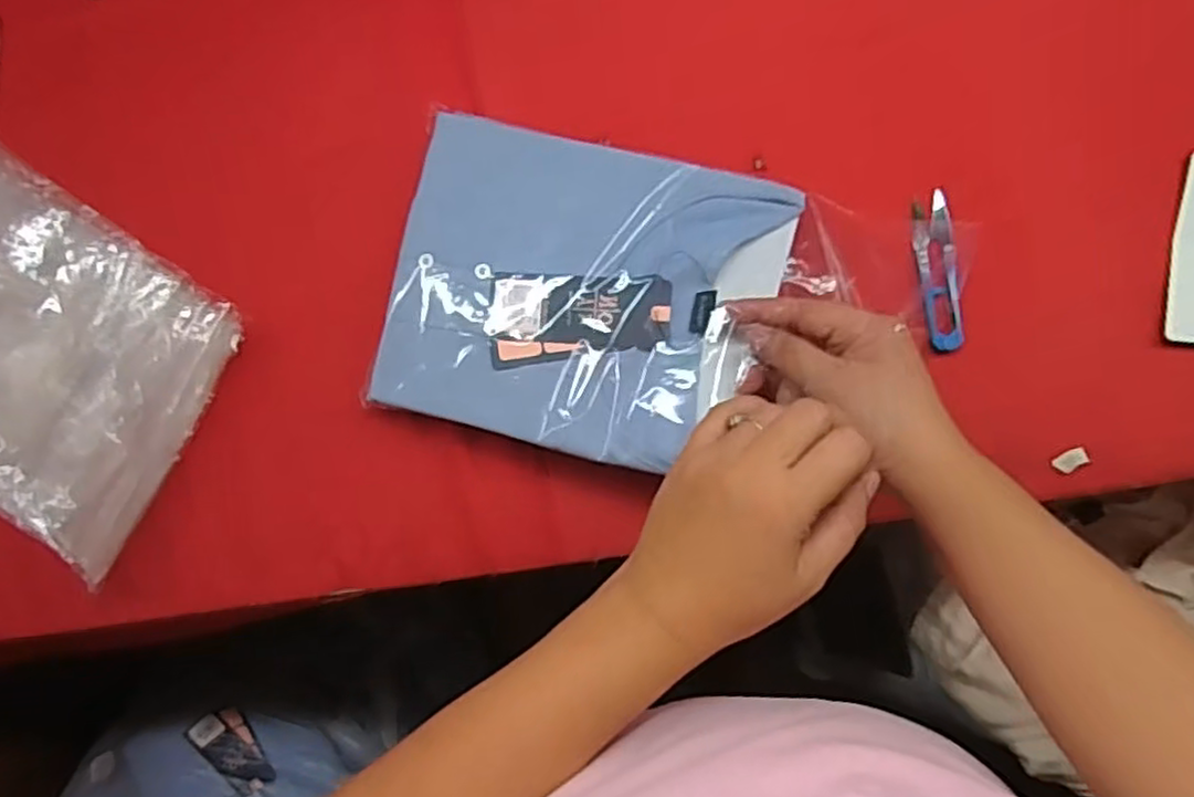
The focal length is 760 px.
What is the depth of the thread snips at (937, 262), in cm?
50.7
